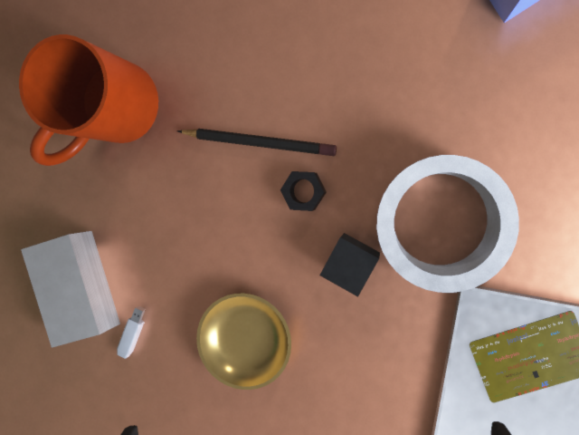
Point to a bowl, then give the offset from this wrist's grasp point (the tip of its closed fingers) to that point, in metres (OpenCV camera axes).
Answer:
(243, 341), offset (-0.048, 0.048, 0.287)

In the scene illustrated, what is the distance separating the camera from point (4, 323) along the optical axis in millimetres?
479

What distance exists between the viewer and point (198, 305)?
0.43 meters

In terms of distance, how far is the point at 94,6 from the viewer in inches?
17.20

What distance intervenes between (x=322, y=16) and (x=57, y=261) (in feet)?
1.02

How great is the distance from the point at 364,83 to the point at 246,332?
9.36 inches

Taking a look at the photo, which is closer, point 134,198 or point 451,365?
point 451,365

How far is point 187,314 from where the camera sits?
0.44 m

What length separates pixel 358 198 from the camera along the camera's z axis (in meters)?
0.40

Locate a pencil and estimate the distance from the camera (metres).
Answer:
(261,141), 0.404 metres

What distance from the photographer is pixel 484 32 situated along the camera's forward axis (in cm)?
36.8

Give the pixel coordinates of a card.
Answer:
(532, 357)

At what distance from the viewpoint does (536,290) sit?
373mm

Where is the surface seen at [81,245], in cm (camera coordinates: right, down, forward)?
(-18.5, 2.5, 43.4)

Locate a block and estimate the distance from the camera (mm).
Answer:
(350, 265), 369 mm

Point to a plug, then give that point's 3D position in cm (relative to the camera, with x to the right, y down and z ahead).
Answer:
(130,333), at (-14.4, 10.6, 44.0)

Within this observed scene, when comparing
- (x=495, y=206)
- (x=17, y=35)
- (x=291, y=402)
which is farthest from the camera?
(x=17, y=35)

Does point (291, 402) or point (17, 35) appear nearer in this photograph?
point (291, 402)

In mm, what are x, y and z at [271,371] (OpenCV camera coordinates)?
(-15, 133, 411)

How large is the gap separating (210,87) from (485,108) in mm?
233

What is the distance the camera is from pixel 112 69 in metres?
0.36

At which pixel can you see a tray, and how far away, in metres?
[547,406], 0.374 metres

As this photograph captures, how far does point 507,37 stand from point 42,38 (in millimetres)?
410
